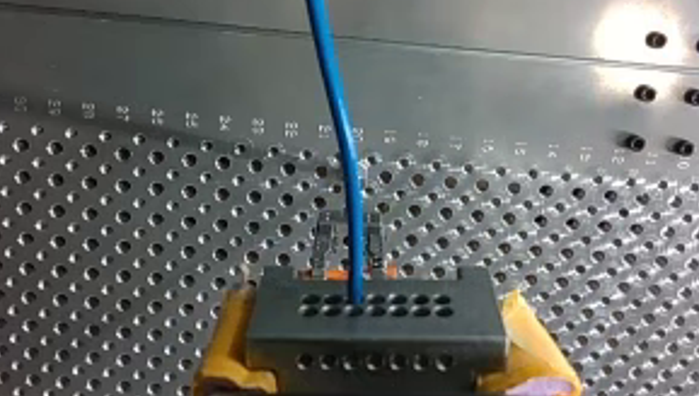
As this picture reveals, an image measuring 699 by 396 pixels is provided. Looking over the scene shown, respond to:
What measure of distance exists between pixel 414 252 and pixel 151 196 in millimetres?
168

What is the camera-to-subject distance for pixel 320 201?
0.454 meters

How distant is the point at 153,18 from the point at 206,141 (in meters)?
0.076

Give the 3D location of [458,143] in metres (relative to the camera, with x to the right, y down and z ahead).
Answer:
(0.066, -0.033, 0.441)

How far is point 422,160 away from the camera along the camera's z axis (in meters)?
0.444

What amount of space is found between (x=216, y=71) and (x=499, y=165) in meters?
0.179

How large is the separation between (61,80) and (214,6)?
10.1 cm

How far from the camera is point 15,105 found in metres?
0.437

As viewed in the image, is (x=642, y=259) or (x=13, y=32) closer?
(x=13, y=32)

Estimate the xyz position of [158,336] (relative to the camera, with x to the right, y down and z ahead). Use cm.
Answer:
(-12.6, 9.2, 48.2)

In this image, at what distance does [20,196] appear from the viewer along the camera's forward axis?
0.453 metres

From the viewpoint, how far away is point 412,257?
46.2 centimetres

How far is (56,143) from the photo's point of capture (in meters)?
0.445

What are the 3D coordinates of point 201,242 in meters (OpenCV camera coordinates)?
(-0.093, 0.028, 0.461)

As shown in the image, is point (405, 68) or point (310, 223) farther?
point (310, 223)

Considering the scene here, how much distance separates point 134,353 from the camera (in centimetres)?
48.3

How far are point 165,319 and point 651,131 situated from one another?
32.7 cm

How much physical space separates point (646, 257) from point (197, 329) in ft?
0.964

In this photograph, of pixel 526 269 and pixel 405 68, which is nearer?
pixel 405 68

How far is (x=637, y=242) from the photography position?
457 mm

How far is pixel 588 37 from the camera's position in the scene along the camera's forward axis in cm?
42.2
